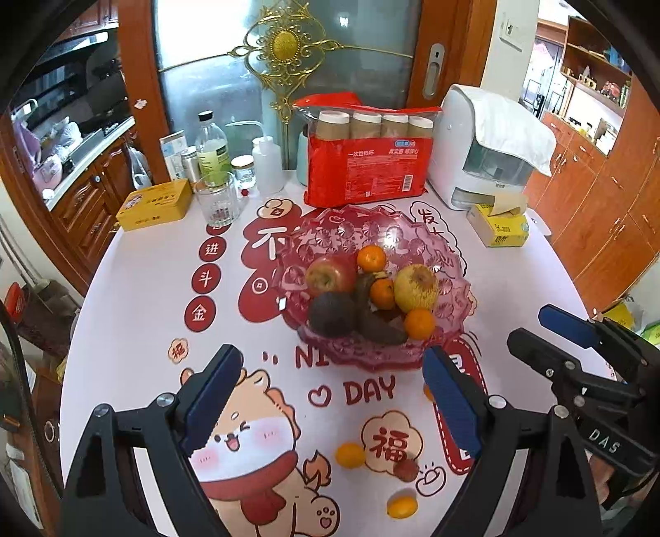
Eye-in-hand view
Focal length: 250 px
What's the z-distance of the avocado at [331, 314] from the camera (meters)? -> Around 0.269 m
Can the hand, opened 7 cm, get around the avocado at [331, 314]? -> Yes
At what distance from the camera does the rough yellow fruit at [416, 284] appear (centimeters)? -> Around 31.2 cm
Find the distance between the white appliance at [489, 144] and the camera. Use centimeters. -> Around 35.5 cm
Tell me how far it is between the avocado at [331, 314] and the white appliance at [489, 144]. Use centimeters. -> Around 42.6 cm
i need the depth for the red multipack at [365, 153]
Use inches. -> Around 16.7 in
